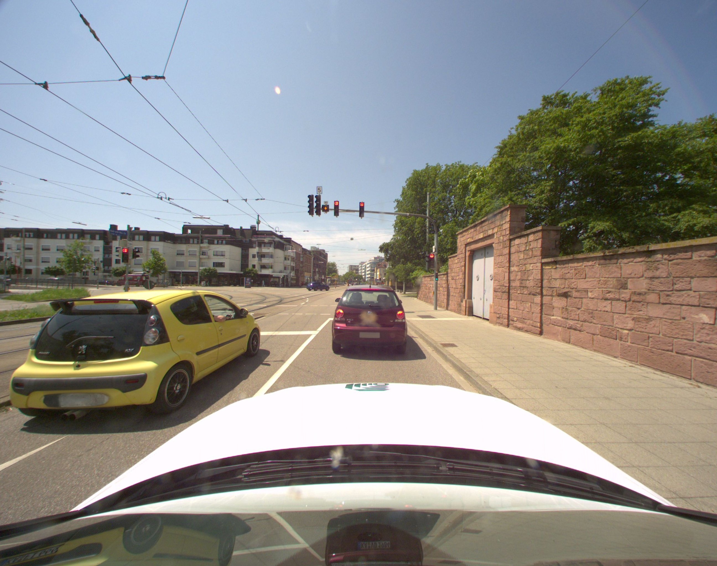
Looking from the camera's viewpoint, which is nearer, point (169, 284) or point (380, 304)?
point (380, 304)

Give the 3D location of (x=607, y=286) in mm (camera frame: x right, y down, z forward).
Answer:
(4632, 90, 5085)

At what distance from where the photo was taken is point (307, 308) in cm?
1563

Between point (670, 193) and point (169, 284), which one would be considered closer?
point (670, 193)

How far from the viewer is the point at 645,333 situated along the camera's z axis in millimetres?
4390

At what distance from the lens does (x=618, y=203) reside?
502 inches

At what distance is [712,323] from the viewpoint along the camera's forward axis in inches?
140

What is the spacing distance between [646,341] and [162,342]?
7026mm

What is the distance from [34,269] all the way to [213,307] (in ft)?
306

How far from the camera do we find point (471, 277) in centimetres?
1207

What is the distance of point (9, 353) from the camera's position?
216 inches

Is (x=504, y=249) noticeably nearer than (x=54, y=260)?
Yes

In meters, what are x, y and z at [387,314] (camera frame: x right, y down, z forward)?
(0.48, 0.68, 5.51)

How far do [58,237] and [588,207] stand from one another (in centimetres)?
9571

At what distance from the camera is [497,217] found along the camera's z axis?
921 cm

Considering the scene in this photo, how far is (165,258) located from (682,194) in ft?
262

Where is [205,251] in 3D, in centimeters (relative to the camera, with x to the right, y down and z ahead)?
(-3858, -728, 6541)

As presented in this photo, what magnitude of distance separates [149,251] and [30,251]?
27087 millimetres

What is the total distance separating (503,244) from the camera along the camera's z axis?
8.79 metres

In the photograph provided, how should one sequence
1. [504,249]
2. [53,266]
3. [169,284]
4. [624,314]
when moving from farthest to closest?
[53,266], [169,284], [504,249], [624,314]

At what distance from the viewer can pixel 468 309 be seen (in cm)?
1193

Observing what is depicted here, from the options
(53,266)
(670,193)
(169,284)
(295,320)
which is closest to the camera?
(295,320)

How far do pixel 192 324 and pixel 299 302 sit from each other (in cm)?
1684
